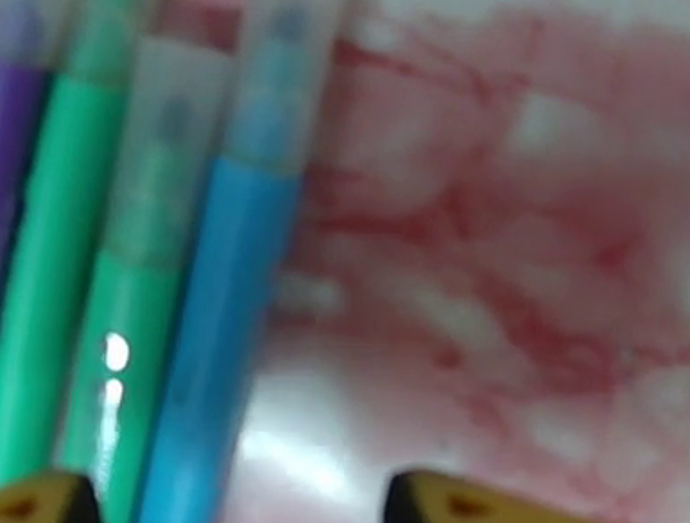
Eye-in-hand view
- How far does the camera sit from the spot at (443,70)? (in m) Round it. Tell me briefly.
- In camera coordinates, the spot at (443,70) has a depth of 0.12 m.
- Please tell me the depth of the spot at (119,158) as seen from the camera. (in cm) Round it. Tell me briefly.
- The spot at (119,158) lies at roughly 12 cm from the camera.
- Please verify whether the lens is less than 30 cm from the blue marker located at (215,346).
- yes
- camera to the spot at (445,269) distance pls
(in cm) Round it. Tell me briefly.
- The spot at (445,269) has a depth from the camera of 13 cm.
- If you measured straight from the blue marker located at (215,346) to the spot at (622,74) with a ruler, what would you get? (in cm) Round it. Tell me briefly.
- The blue marker located at (215,346) and the spot at (622,74) are 8 cm apart.
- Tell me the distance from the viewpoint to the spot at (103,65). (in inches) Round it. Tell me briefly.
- The spot at (103,65) lies at roughly 4 in from the camera.
